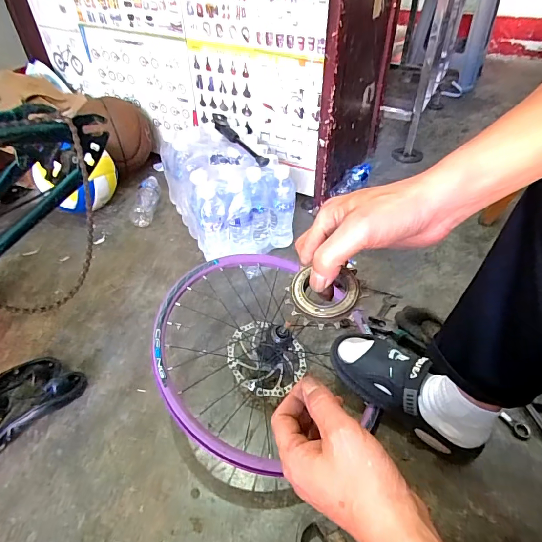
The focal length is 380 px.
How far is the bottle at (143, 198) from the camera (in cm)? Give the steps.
Edge pixels: (153, 176), (139, 227)
Real size ≈ 15.6 cm
Apparent size = sqrt((153 - 139)^2 + (227 - 176)^2) = 53 px
Depth = focal length * real size / apparent size = 380 * 15.6 / 53 = 111.8 cm
